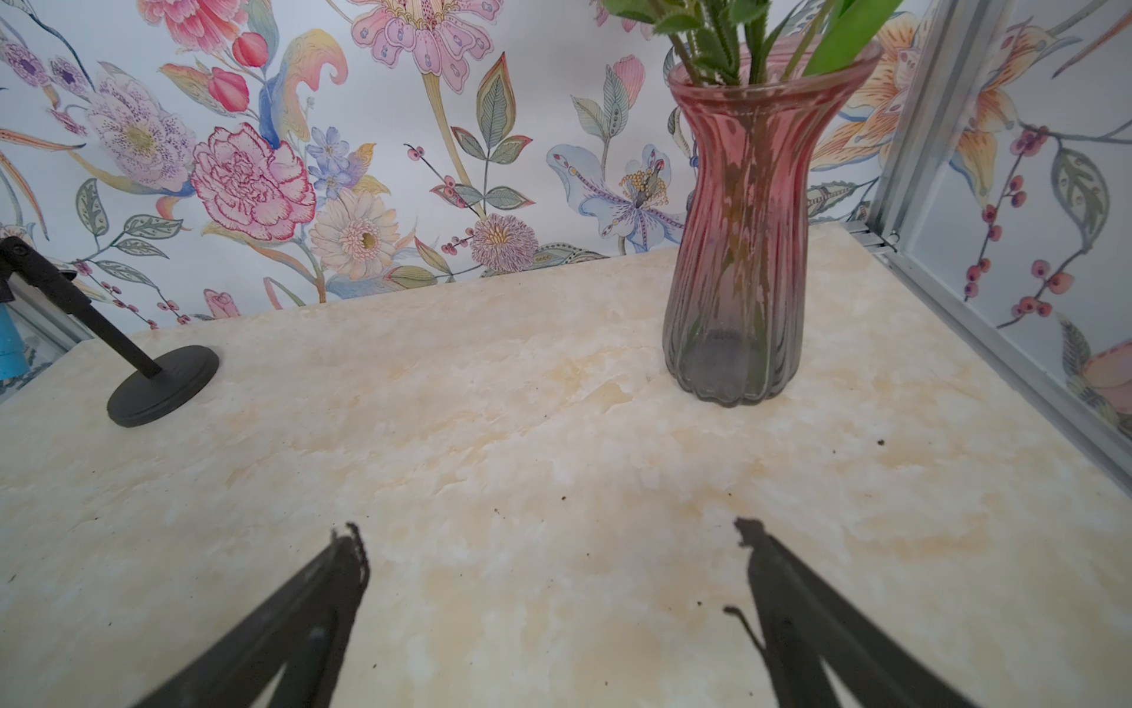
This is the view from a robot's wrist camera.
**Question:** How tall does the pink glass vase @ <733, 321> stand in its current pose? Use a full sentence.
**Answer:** In this pose, the height of the pink glass vase @ <733, 321> is 0.209 m.

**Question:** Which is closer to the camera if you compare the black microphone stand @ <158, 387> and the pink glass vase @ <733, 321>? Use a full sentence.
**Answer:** Out of the black microphone stand @ <158, 387> and the pink glass vase @ <733, 321>, closest to the camera is the pink glass vase.

